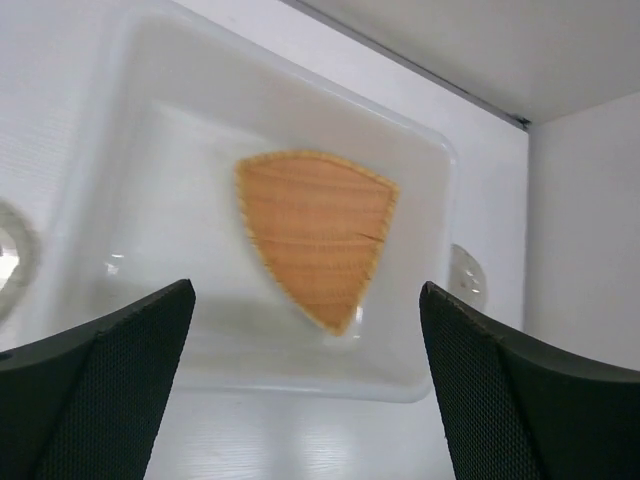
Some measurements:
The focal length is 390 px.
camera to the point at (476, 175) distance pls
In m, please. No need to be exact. 0.70 m
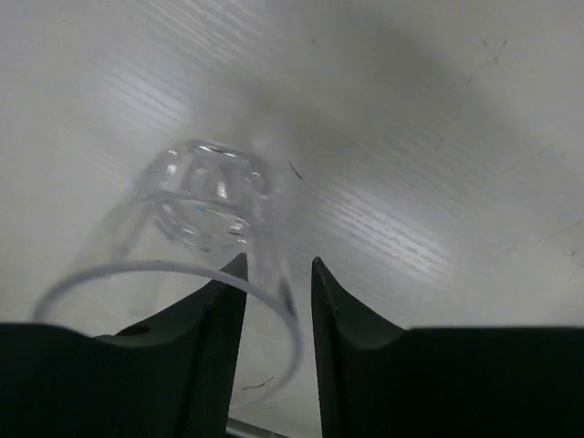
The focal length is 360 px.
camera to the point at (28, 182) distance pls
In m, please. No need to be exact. 0.19 m
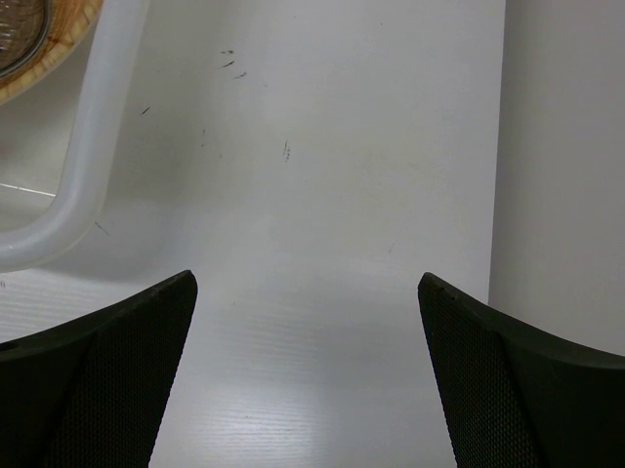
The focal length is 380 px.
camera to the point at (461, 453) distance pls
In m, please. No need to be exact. 0.10 m
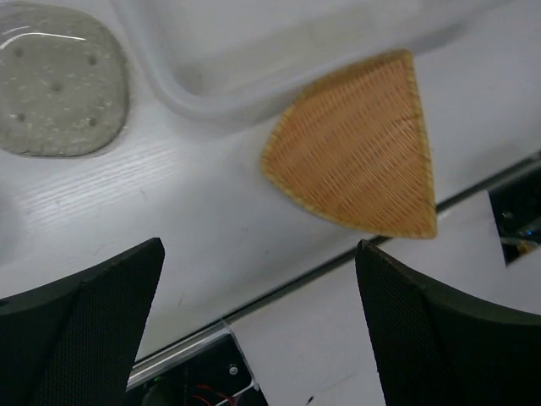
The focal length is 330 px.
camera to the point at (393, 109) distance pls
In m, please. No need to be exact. 0.41 m
